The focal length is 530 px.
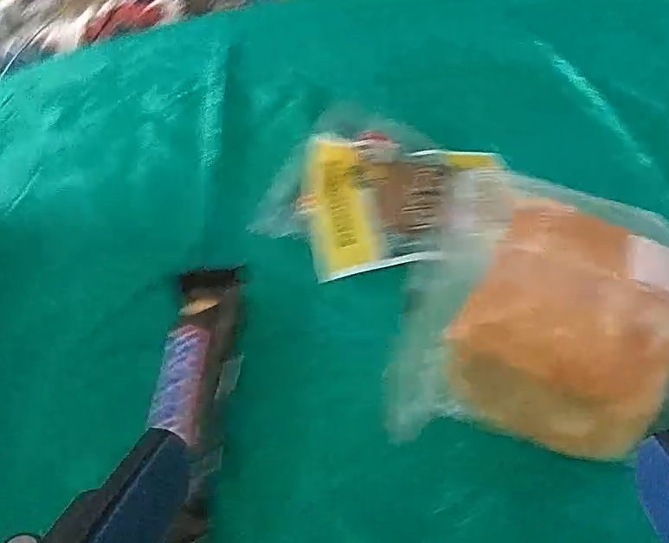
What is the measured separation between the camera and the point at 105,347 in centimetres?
21.8

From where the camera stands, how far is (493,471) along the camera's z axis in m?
0.167

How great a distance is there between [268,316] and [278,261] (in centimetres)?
3.0

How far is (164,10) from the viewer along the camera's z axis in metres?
0.650

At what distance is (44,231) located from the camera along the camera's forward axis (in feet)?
0.893

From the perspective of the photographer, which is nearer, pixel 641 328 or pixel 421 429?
pixel 641 328

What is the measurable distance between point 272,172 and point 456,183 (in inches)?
3.86

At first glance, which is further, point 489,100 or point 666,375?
point 489,100

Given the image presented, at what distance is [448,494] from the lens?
165 mm

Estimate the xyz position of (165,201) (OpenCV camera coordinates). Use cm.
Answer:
(-9.0, -3.7, 27.2)

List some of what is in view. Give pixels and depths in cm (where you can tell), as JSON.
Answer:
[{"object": "dark chocolate bar", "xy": [199, 369], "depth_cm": 18.5}, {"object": "bagged bun", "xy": [562, 326], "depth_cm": 14.5}, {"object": "yellow-labelled clear packet", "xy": [376, 205]}]

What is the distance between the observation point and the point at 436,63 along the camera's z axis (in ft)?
1.096

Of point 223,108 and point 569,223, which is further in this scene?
point 223,108

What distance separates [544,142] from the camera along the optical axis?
27.3cm

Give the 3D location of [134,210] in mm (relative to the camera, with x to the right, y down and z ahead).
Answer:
(-108, -32, 272)

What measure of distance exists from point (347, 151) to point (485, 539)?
6.84 inches

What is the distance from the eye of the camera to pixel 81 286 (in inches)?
9.52

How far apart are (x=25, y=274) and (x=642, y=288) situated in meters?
0.284
